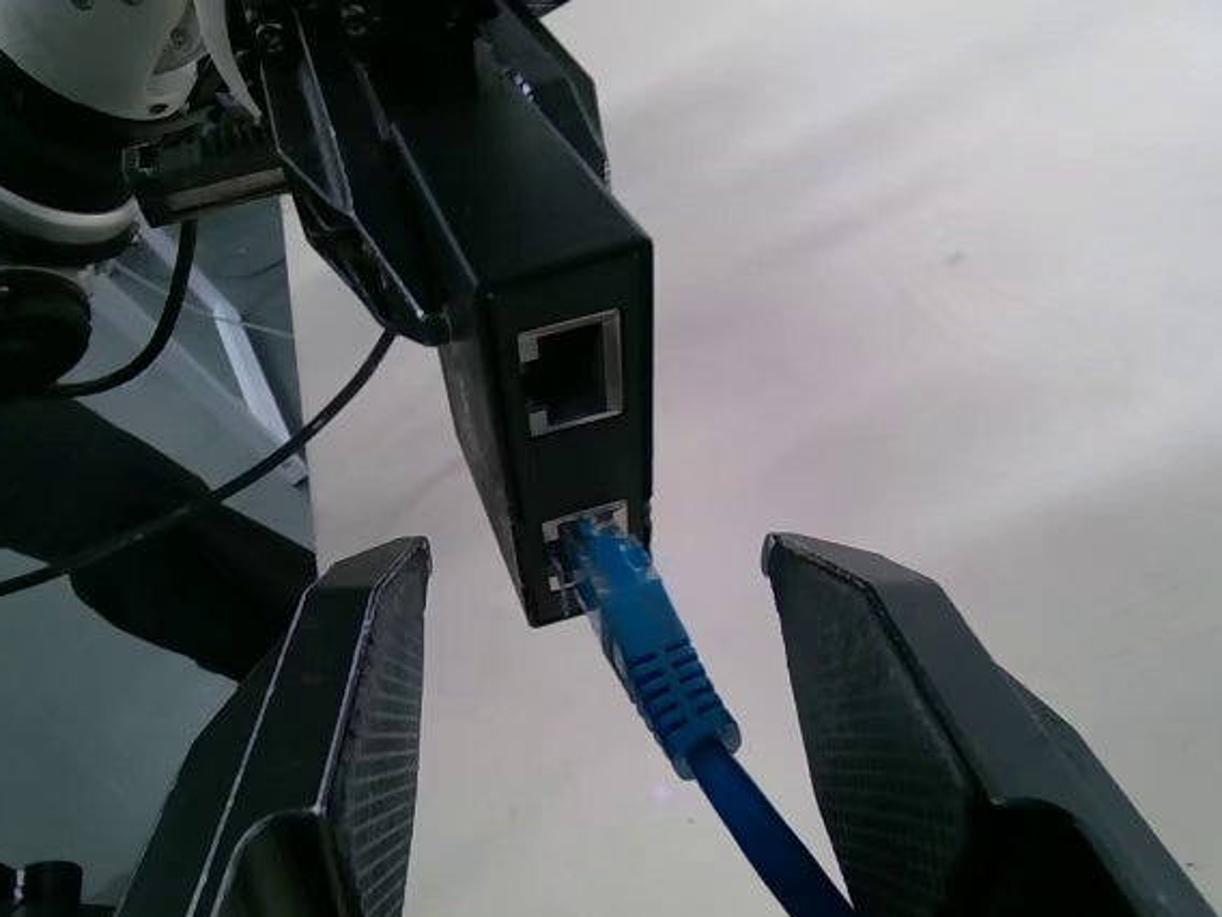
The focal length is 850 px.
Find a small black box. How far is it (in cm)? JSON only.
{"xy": [545, 369], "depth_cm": 9.6}
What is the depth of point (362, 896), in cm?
6.4
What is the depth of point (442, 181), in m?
0.100
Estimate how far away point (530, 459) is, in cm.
10.4
